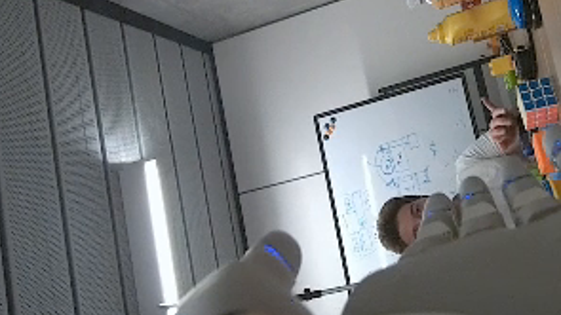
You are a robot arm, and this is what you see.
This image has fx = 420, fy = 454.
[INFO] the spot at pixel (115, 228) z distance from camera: 1.9 m.
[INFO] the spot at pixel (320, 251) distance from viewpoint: 2.4 m.
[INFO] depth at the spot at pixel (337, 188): 2.1 m.
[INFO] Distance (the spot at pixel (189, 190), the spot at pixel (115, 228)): 0.5 m.
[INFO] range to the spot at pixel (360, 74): 2.3 m.
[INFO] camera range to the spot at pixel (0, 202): 1.6 m.
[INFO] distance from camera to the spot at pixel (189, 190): 2.3 m.
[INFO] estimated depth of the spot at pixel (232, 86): 2.7 m.
